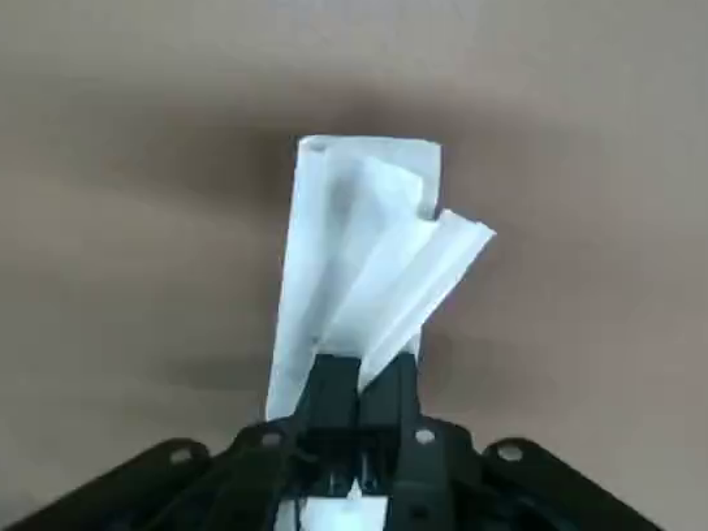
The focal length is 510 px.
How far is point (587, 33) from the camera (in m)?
0.142
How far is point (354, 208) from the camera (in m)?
0.146
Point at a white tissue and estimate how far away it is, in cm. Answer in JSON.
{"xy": [371, 264], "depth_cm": 14.5}
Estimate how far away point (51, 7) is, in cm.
13.2
